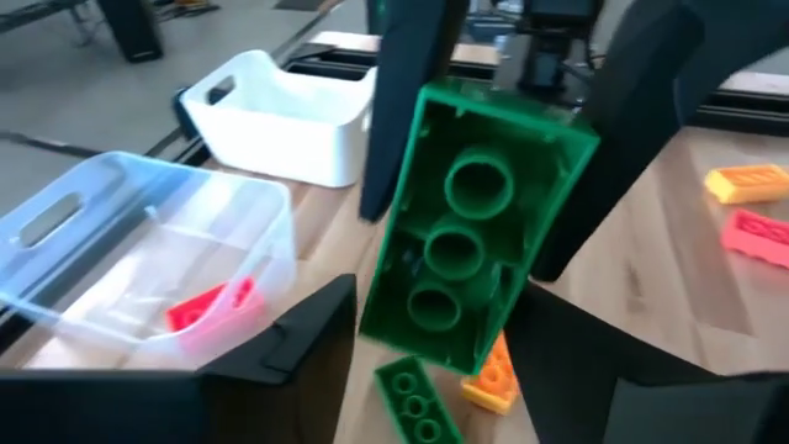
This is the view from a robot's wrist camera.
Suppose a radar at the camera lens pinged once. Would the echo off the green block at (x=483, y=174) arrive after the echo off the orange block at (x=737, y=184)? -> no
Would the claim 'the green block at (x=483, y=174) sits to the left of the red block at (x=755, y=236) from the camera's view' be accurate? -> yes
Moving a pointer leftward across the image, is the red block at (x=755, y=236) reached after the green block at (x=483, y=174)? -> no
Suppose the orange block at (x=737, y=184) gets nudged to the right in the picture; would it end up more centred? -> no
